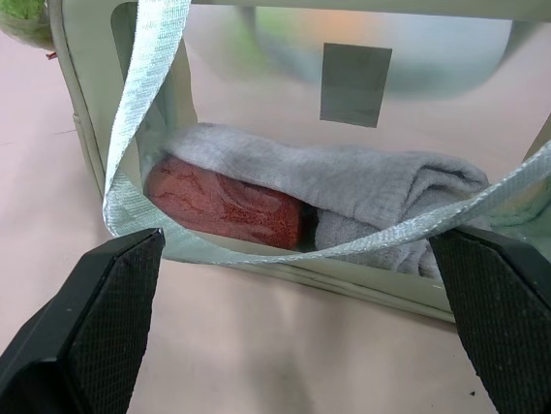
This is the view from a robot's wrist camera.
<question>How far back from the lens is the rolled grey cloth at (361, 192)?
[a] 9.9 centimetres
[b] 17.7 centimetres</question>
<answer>[b] 17.7 centimetres</answer>
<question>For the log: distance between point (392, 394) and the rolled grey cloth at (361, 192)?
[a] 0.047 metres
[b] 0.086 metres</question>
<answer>[b] 0.086 metres</answer>
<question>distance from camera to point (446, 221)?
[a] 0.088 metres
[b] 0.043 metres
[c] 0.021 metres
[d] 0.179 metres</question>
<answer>[a] 0.088 metres</answer>
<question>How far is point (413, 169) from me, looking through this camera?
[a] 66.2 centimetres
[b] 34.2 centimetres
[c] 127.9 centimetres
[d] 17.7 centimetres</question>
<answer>[d] 17.7 centimetres</answer>
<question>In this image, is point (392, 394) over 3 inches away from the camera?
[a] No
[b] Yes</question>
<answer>[b] Yes</answer>
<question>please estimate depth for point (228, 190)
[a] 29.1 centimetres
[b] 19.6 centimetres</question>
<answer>[b] 19.6 centimetres</answer>
